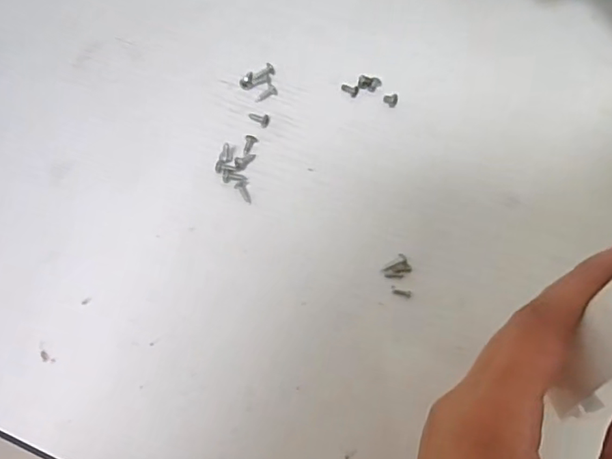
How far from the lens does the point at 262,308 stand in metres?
0.253

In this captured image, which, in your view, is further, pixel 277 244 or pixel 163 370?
pixel 277 244

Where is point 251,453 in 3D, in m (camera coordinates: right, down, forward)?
(-0.025, 0.101, 0.223)

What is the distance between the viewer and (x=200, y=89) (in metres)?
0.309

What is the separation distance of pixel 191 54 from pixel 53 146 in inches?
4.05

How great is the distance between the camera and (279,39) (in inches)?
13.25

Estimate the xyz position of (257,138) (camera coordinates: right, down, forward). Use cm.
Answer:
(-3.0, -5.1, 29.7)

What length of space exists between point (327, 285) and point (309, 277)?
0.033 ft

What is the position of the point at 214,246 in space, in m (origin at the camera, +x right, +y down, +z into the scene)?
(-0.049, 0.009, 0.265)

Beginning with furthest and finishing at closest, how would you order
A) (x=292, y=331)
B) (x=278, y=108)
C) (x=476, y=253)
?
1. (x=278, y=108)
2. (x=476, y=253)
3. (x=292, y=331)

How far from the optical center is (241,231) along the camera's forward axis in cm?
27.1

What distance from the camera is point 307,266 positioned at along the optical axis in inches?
10.58

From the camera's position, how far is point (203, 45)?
32.6 cm

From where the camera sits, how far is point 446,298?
0.869ft

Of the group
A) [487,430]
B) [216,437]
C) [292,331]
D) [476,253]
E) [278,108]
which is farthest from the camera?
[278,108]

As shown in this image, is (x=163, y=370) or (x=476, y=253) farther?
(x=476, y=253)

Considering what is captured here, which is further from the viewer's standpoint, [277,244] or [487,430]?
[277,244]

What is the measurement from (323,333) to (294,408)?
0.128 ft

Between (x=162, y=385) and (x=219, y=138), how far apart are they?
0.461 feet

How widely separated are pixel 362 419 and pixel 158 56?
0.792 feet

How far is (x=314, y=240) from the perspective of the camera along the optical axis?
0.907 ft

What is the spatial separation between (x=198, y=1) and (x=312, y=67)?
9.4 centimetres

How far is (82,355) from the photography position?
0.755 feet
